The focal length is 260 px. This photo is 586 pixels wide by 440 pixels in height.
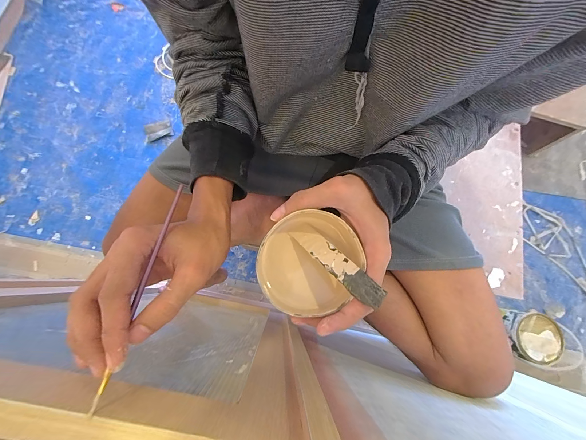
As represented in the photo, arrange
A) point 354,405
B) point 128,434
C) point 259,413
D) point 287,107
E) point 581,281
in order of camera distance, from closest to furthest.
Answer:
point 128,434 < point 259,413 < point 354,405 < point 287,107 < point 581,281

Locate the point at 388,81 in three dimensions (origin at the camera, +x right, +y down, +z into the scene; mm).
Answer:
(93, -136, 256)

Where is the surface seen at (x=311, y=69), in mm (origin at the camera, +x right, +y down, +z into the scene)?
(18, -150, 260)

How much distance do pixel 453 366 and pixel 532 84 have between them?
349mm

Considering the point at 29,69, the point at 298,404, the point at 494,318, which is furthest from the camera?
the point at 29,69

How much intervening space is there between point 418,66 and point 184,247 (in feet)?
0.818

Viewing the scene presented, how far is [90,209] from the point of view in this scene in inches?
41.60

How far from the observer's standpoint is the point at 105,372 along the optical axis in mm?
168

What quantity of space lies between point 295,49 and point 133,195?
0.374 metres

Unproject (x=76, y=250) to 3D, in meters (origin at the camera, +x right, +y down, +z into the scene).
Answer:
(-0.838, 0.118, 1.011)

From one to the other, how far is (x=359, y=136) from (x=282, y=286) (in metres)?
0.214

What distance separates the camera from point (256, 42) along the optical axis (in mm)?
233

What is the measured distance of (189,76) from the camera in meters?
0.299

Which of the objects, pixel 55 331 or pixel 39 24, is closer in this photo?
pixel 55 331

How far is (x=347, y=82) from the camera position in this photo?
0.292m

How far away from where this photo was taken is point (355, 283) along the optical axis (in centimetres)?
20.0

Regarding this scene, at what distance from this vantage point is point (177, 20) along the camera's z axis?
0.284 metres

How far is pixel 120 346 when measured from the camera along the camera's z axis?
0.535 feet

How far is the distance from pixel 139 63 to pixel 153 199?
1186 mm

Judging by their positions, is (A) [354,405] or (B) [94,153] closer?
(A) [354,405]

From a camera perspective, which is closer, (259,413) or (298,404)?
(259,413)

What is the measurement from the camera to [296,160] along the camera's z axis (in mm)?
399

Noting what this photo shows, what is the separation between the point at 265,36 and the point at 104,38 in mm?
1571
